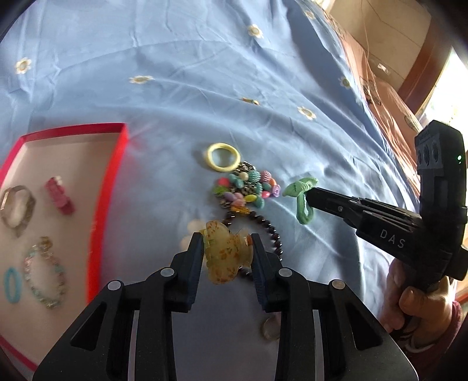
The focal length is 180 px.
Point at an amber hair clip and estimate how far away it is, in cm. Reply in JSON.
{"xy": [225, 258], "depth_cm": 10.6}
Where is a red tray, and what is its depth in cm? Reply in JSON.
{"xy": [103, 199], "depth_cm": 13.2}
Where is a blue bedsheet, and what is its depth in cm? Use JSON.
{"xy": [175, 73], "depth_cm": 28.4}
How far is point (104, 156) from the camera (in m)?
0.17
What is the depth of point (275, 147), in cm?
22.3
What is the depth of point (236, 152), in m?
0.20
